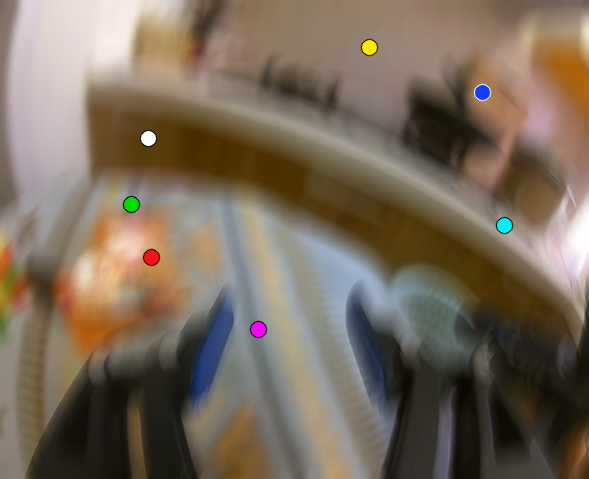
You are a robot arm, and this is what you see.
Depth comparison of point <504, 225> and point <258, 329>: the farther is point <504, 225>.
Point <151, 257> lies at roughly 195 millimeters from the camera.
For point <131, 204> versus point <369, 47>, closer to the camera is point <131, 204>.
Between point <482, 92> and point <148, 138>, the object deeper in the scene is point <482, 92>.
